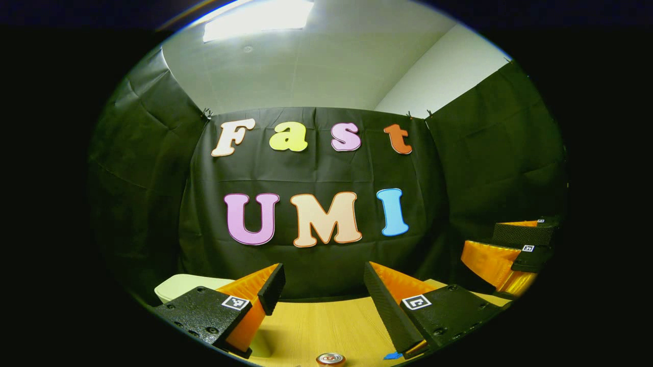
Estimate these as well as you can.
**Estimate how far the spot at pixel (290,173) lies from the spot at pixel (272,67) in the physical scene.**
1618 millimetres

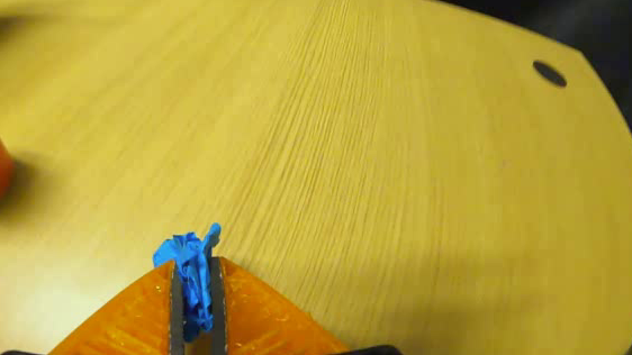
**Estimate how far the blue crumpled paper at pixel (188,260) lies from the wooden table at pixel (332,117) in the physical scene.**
179 millimetres

